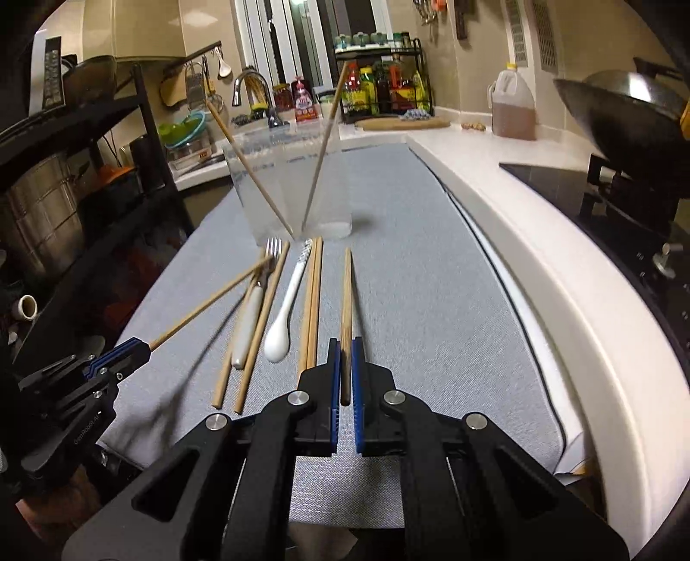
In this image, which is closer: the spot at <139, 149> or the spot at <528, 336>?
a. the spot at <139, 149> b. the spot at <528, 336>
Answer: b
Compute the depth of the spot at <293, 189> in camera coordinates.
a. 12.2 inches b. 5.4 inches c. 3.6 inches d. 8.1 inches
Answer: a
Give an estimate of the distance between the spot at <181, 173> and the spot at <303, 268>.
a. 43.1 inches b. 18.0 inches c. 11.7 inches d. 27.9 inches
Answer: a
